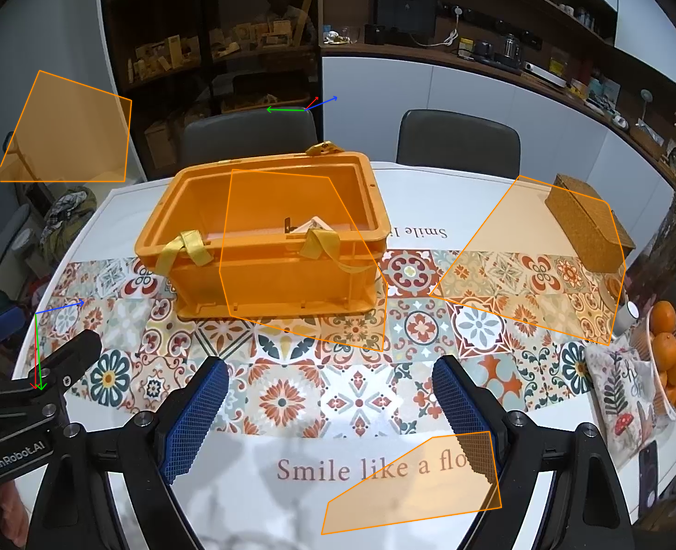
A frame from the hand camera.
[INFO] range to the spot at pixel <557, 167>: 111 centimeters.
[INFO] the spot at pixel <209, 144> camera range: 66 centimeters.
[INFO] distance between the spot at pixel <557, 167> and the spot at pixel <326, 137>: 121 centimeters.
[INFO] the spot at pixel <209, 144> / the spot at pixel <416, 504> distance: 86 centimeters.
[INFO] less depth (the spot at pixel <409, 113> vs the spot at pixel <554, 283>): The spot at pixel <554, 283>.
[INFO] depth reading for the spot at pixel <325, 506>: 24 centimeters.
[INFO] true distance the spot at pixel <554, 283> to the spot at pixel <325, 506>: 53 centimeters.
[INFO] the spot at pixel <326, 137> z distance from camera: 99 centimeters.
